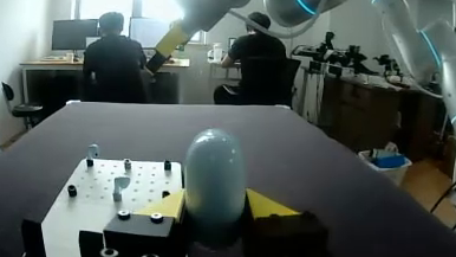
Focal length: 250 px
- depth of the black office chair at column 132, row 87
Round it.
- 66 inches.
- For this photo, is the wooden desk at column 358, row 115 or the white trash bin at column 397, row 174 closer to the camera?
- The white trash bin.
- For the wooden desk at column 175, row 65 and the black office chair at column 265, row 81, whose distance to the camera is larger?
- The wooden desk.
